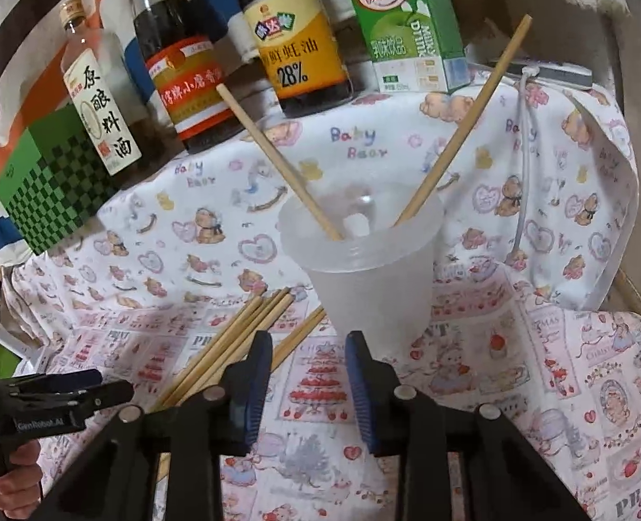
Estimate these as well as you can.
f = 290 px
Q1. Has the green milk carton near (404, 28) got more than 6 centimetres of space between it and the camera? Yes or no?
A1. Yes

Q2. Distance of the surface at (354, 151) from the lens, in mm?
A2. 186

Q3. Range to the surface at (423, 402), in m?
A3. 0.073

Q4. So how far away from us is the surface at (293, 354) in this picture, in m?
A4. 0.213

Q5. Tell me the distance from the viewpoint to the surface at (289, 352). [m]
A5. 0.213

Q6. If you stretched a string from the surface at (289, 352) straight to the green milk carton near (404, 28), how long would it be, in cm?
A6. 25.2

